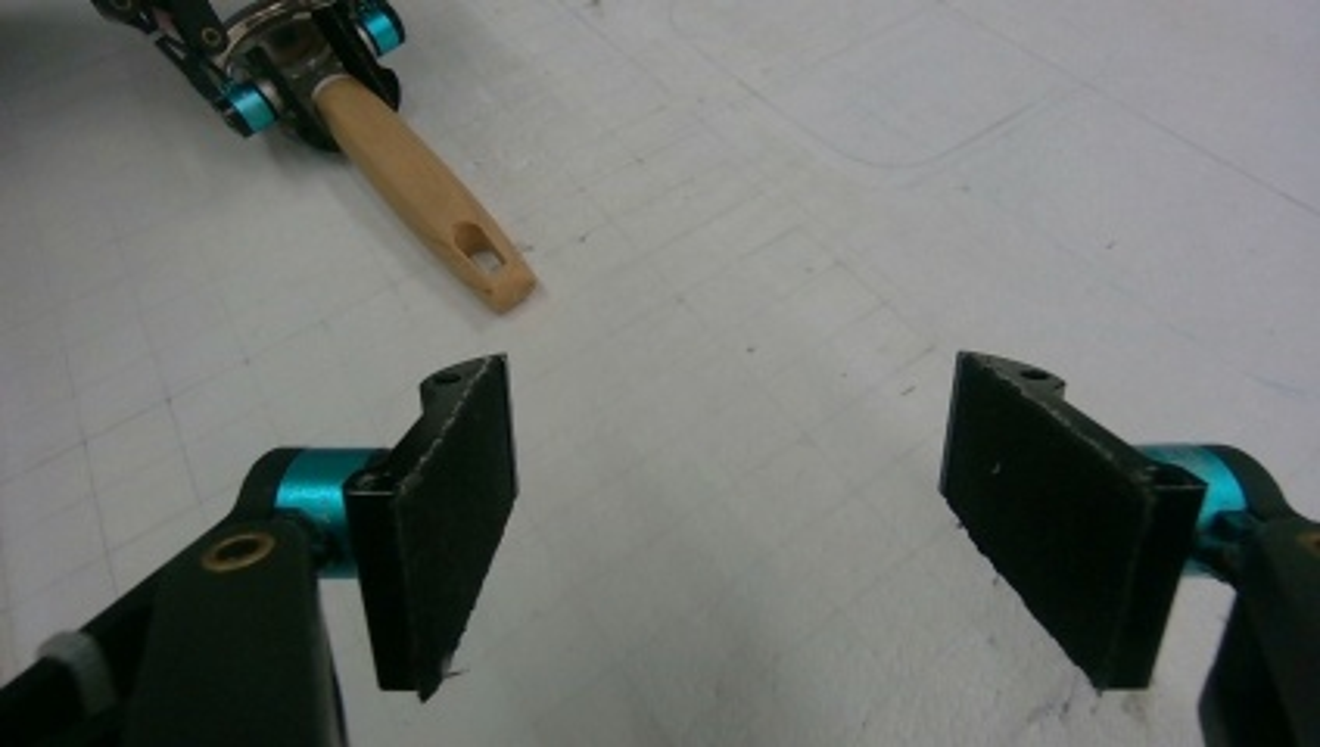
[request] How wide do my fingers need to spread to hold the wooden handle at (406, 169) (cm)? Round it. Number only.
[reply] 2
